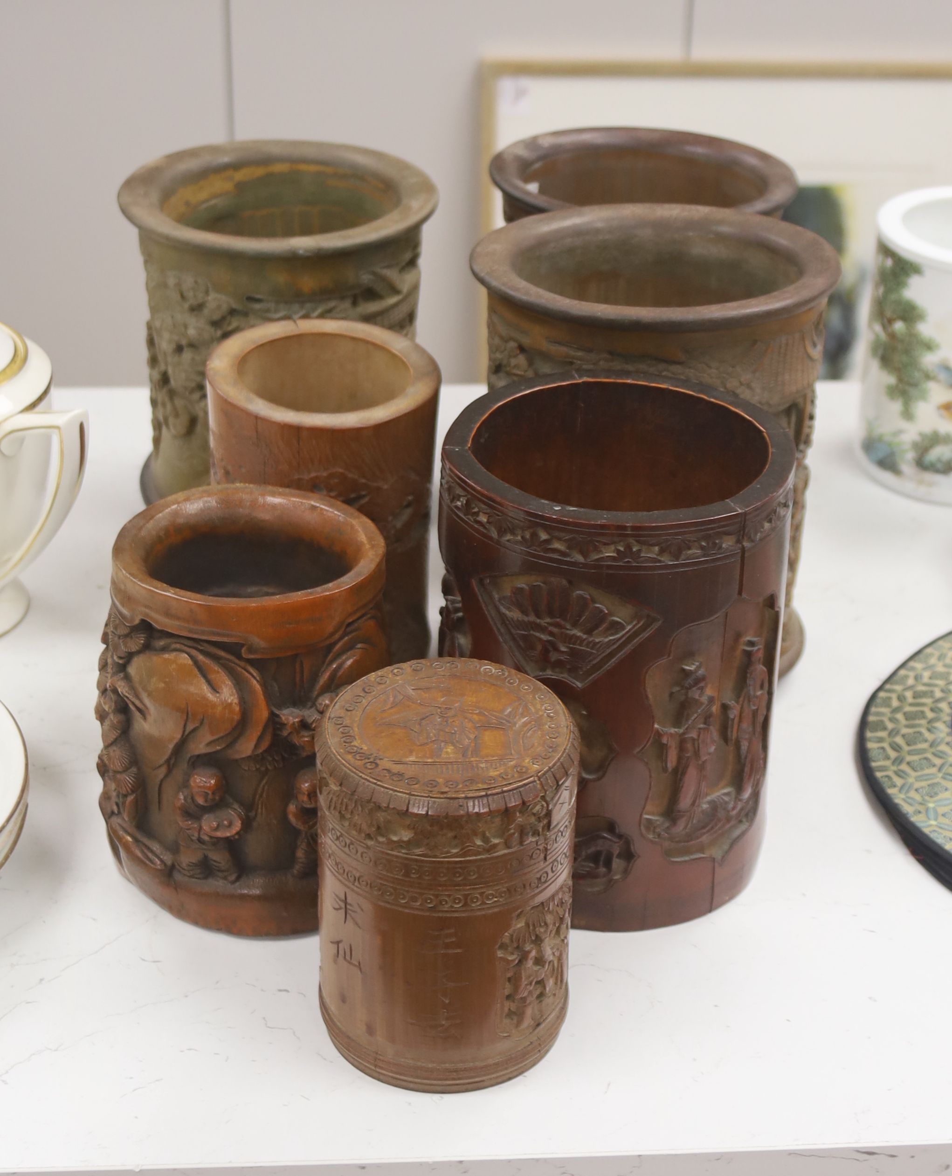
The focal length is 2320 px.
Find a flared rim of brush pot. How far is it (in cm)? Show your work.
Pixel: (661, 233)
Endpoints: (470, 258), (837, 268)
Size in pixels = √((837 − 470)² + (268 − 258)²) = 367 px
Real size ≈ 14.0 cm
Distance = focal length × real size / size in pixels = 2320 × 14.0 / 367 = 88.5 cm
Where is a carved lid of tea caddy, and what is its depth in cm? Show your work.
Pixel: (449, 742)
Endpoints: (320, 733), (576, 749)
Size in pixels = √((576 − 320)² + (749 − 733)²) = 256 px
Real size ≈ 7.8 cm
Distance = focal length × real size / size in pixels = 2320 × 7.8 / 256 = 70.7 cm
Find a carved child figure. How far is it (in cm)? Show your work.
Pixel: (207, 827)
Endpoints: (204, 767), (210, 874)
Size in pixels = √((210 − 204)² + (874 − 767)²) = 107 px
Real size ≈ 3.5 cm
Distance = focal length × real size / size in pixels = 2320 × 3.5 / 107 = 75.9 cm
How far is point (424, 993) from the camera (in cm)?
71.3
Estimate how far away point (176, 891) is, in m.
0.792
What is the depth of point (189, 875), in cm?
78.6
